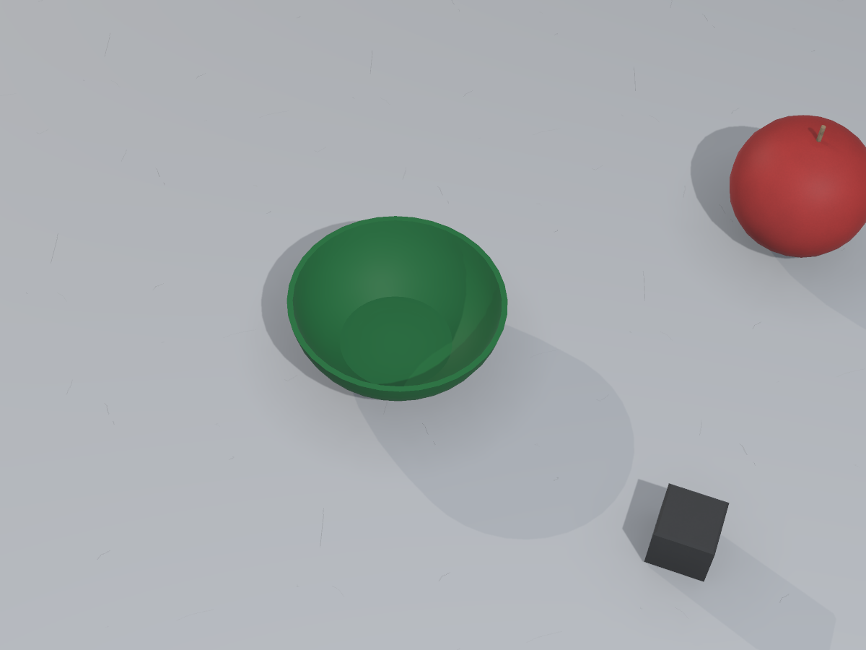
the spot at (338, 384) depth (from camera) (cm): 74.0
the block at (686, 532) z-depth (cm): 69.2
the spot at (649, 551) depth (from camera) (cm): 70.4
